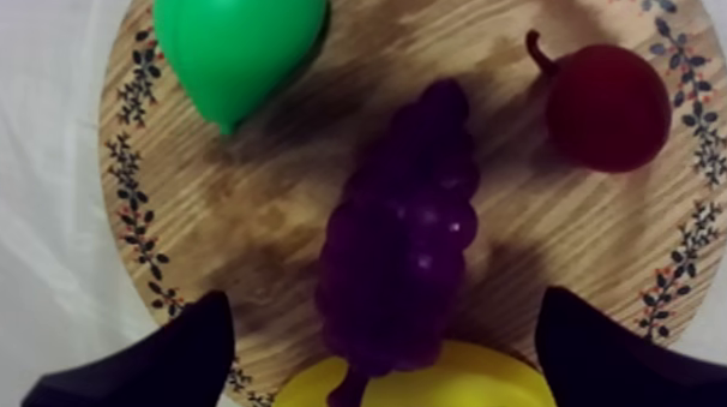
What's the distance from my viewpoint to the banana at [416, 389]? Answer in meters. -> Somewhere near 0.198 meters.
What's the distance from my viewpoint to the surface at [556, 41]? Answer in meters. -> Somewhere near 0.179 meters.
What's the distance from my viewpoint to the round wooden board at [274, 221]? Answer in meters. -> Somewhere near 0.227 meters.
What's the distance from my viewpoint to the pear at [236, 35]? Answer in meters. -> Somewhere near 0.144 meters.
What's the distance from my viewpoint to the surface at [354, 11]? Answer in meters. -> Somewhere near 0.192 meters.
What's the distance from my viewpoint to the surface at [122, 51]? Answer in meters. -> Somewhere near 0.205 meters.
